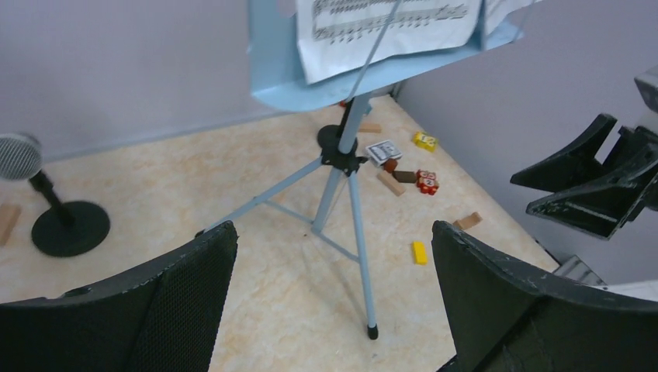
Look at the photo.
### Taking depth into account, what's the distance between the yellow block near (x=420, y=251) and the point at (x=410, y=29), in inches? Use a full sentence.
Taking depth into account, the yellow block near (x=420, y=251) and the point at (x=410, y=29) are 20.9in apart.

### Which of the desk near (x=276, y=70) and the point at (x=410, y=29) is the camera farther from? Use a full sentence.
Depth comparison of the desk near (x=276, y=70) and the point at (x=410, y=29): the farther is the point at (x=410, y=29).

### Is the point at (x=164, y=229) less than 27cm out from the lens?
no

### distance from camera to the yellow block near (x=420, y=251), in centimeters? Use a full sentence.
The z-distance from the camera to the yellow block near (x=420, y=251) is 73.3cm.

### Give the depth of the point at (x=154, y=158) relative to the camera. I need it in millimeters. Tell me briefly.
Measured from the camera, the point at (x=154, y=158) is 735mm away.

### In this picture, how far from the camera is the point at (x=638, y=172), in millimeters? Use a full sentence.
The estimated depth of the point at (x=638, y=172) from the camera is 299mm.

